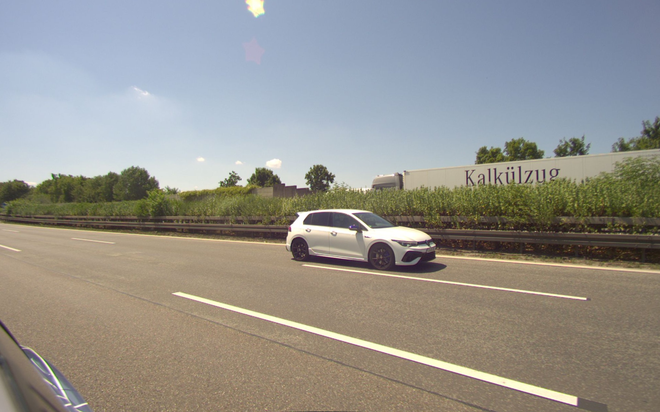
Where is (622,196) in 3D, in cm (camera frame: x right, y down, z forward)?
(753, -20, 869)

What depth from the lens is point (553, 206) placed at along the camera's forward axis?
9.32 m

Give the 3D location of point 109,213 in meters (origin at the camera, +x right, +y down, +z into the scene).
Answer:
(-17.39, 0.66, 27.71)

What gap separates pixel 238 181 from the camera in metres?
61.7

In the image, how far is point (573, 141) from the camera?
89.2ft

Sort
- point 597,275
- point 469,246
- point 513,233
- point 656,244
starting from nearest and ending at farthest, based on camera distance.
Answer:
point 597,275 < point 656,244 < point 513,233 < point 469,246

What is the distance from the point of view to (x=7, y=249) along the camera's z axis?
14952mm

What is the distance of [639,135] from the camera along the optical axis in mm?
25444

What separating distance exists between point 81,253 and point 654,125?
35.4 metres

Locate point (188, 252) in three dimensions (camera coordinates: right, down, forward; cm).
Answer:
(-480, 164, 1205)

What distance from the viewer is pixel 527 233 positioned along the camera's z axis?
383 inches

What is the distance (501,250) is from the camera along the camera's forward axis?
10.3m

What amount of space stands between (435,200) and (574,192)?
3.75m

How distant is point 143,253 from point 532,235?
40.9 feet

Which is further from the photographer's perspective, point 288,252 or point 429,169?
point 429,169

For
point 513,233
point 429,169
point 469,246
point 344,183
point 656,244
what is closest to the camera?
point 656,244

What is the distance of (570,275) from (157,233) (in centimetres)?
2199

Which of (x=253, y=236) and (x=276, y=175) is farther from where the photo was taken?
(x=276, y=175)

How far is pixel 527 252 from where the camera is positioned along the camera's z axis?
976cm

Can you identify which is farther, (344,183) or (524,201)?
(344,183)

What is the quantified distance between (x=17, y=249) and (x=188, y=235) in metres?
7.75

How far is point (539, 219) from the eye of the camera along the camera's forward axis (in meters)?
9.55

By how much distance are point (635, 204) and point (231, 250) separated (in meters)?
11.8
